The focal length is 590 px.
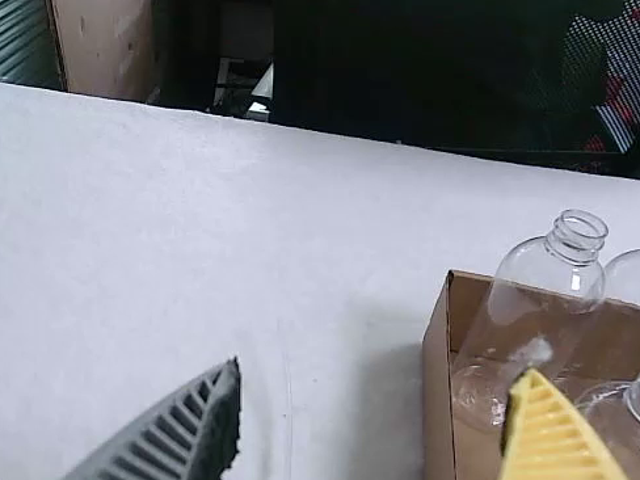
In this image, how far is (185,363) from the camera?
346 millimetres

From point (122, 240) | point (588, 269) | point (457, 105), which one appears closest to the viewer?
point (588, 269)

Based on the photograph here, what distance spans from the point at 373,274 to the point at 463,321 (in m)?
0.084

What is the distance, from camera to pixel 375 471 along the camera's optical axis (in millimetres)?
309

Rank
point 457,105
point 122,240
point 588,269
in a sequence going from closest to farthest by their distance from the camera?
point 588,269
point 122,240
point 457,105

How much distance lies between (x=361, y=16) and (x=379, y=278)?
0.348 m

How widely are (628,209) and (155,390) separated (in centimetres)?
42.3

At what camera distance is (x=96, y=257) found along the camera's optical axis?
0.408 metres

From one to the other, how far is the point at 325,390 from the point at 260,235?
0.146m

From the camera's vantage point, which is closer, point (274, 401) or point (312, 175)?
point (274, 401)

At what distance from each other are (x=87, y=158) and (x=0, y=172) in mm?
69

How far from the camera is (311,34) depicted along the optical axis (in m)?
0.670

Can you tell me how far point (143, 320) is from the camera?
0.369 meters

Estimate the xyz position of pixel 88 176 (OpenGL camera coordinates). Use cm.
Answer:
(-19.2, 5.3, -48.2)

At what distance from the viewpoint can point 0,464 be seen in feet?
0.926

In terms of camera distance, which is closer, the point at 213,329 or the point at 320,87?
the point at 213,329

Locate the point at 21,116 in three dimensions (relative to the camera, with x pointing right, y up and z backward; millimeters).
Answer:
(-279, 116, -544)

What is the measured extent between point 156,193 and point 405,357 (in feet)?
0.788

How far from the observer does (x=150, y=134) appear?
1.784ft

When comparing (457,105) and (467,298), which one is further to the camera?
(457,105)

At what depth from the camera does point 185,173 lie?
0.501 m

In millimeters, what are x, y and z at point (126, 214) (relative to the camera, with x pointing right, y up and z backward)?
(-149, 20, -450)

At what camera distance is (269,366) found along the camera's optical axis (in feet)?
1.160
